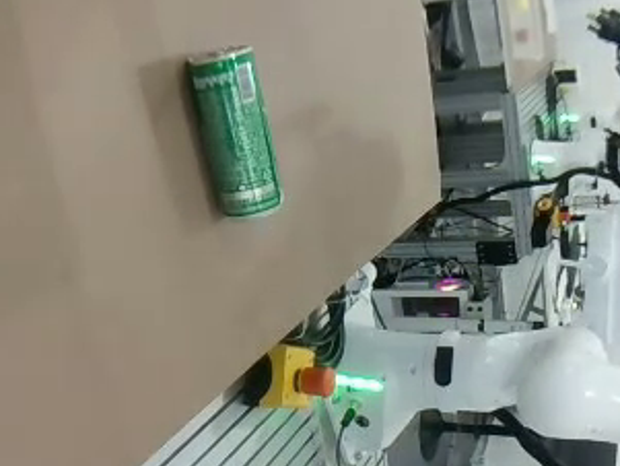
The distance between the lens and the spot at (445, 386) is 1018 mm.
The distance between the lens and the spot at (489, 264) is 2830 mm.
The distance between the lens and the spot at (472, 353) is 1011 mm.
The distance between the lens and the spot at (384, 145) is 947 mm.
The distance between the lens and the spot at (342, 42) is 844 mm.
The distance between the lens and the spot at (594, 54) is 3785 mm.
